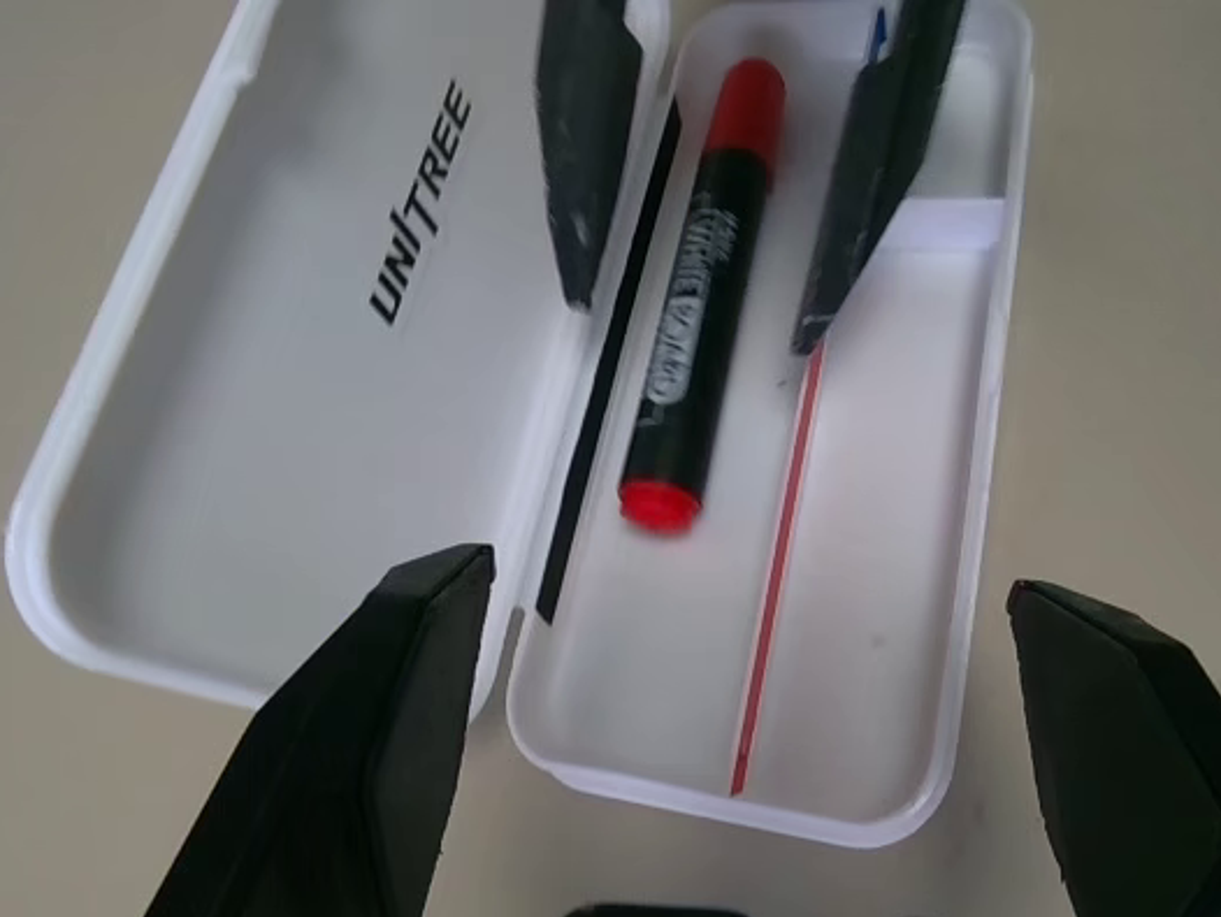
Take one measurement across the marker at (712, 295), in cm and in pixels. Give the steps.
Physical size ≈ 1.7 cm
Endpoints: (670, 287), (742, 302)
Size in the image = √((742 - 670)² + (302 - 287)²) = 74 px
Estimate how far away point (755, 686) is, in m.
0.181
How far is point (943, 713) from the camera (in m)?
0.170
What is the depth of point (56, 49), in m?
0.330
